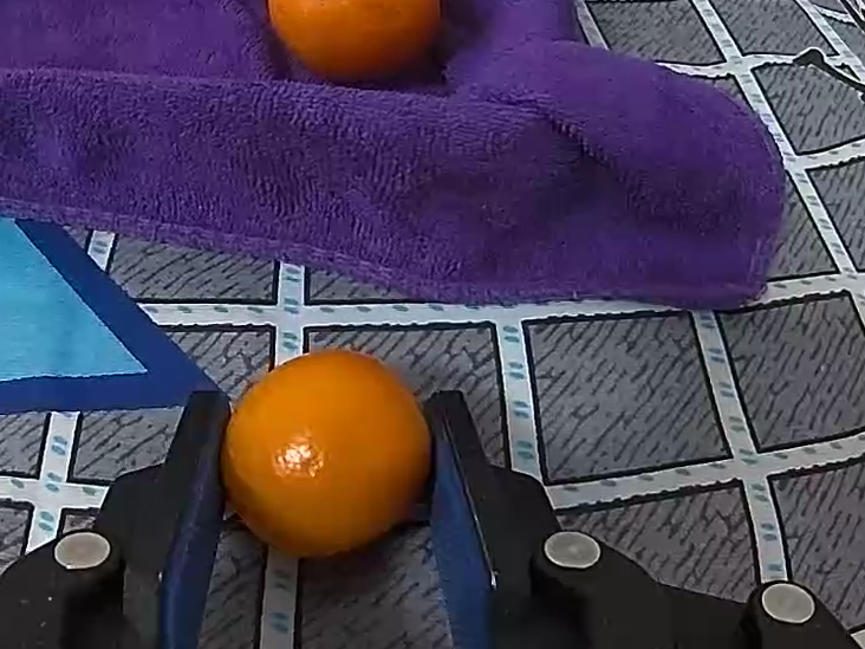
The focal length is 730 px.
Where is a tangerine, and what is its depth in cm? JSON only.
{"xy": [327, 449], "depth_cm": 9.7}
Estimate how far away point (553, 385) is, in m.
0.13
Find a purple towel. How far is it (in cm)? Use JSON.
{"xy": [124, 86], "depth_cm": 13.3}
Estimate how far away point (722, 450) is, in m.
0.12
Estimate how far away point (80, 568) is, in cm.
7.2
